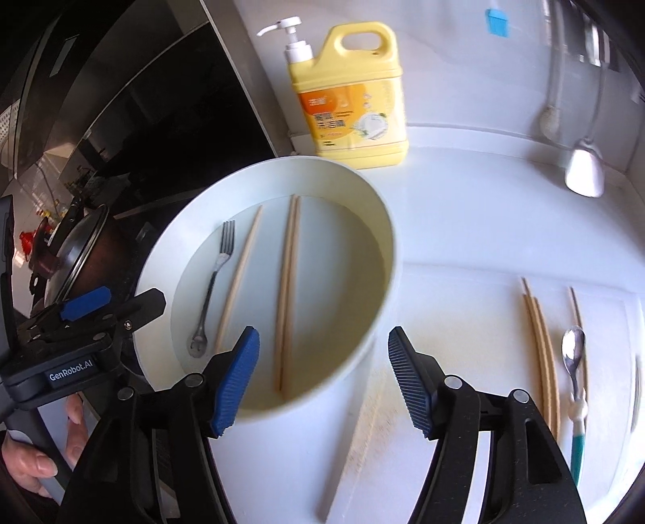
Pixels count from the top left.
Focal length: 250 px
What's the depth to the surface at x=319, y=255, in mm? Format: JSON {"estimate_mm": 257}
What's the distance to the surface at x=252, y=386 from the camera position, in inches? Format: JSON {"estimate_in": 8.0}
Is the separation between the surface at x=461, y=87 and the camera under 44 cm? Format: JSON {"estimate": true}
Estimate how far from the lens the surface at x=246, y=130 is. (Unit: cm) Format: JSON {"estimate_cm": 31.9}
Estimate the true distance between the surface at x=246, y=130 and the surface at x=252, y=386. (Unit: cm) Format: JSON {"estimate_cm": 34.5}
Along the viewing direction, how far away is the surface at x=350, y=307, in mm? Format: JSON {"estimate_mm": 221}
